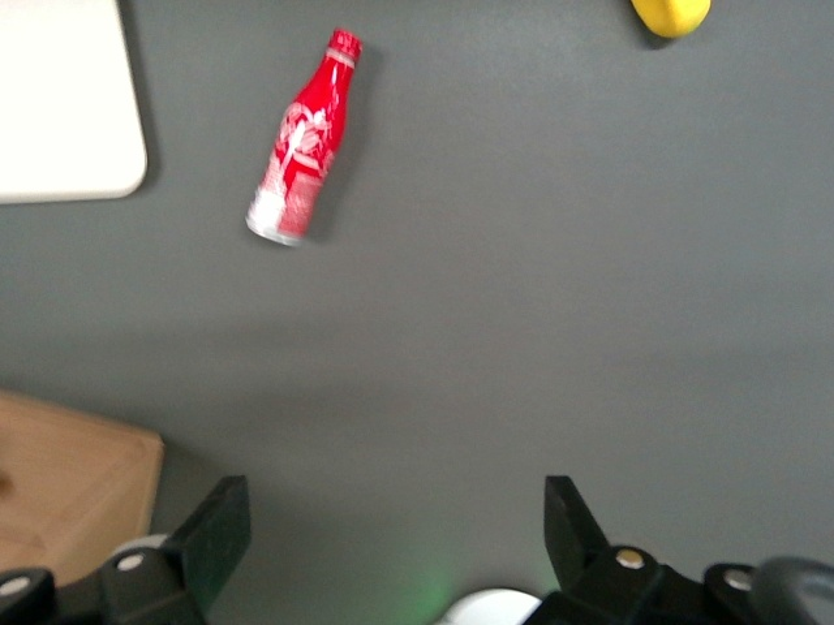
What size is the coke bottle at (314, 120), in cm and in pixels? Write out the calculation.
Physical size ~ 18.7 cm
Opposite edges: (270, 239), (348, 32)
Apparent size = sqrt((348 - 270)**2 + (239 - 32)**2) = 221 px
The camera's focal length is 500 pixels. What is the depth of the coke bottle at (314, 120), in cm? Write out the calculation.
Distance = focal length * physical size / apparent size = 500 * 18.7 / 221 = 42.3 cm
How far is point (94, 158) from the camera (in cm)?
46.6
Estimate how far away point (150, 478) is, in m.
0.536
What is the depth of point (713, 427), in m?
0.566
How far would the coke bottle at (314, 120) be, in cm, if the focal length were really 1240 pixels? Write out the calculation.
Distance = focal length * physical size / apparent size = 1240 * 18.7 / 221 = 104.9 cm
